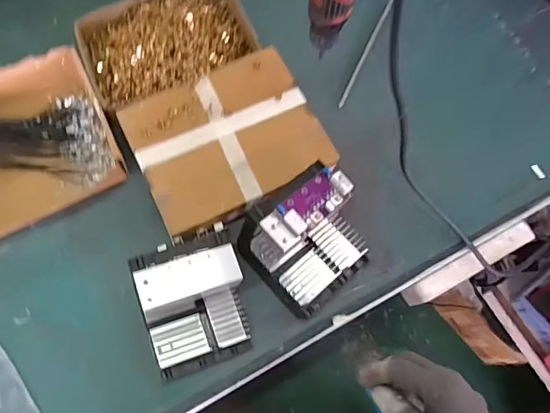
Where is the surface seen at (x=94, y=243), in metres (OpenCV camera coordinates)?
(-0.218, 0.045, 0.514)

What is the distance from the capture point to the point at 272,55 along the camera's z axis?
1.772ft

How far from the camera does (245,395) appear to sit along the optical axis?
1.189 metres

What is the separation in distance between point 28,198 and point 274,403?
91.7 centimetres

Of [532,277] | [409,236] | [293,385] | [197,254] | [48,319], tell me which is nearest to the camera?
[197,254]

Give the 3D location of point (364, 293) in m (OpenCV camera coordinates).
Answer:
(0.103, 0.103, 0.527)

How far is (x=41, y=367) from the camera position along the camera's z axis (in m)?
0.466

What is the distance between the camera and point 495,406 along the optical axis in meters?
1.206

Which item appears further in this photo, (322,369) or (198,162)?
(322,369)

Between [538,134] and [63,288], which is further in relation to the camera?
[538,134]

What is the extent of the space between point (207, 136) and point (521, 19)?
1.561 feet

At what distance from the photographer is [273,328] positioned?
0.499 metres

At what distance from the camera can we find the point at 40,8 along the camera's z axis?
60.7 cm

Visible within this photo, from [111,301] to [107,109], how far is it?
0.745 feet

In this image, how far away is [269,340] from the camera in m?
0.494

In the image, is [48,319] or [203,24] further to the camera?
[203,24]

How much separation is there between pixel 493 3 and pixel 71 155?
2.034 ft

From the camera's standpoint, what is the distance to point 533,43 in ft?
2.099

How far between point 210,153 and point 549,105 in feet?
1.495

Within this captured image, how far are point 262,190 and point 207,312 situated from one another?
0.486 ft

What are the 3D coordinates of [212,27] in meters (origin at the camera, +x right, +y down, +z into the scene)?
(-0.082, -0.228, 0.562)

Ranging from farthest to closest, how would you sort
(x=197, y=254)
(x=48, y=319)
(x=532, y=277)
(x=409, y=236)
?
(x=532, y=277) → (x=409, y=236) → (x=48, y=319) → (x=197, y=254)

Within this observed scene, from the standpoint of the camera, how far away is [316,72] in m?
0.627
